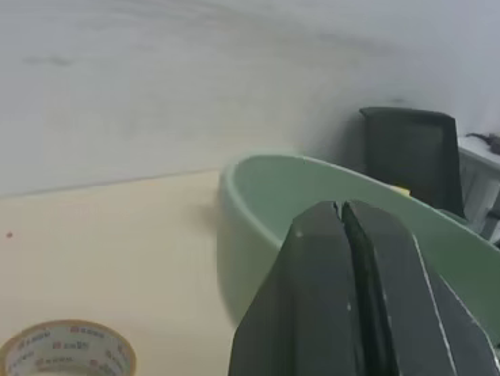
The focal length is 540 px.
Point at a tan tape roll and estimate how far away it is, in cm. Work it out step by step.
Location: (61, 345)
Edge pixels: (0, 347), (135, 366)
Apparent size = sqrt((135 - 0)^2 + (366 - 347)^2) = 136 px
Physical size ≈ 7.9 cm
Depth = focal length * physical size / apparent size = 540 * 7.9 / 136 = 31.4 cm
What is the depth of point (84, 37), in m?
0.54
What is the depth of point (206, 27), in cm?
64.5
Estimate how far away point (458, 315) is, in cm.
6.8
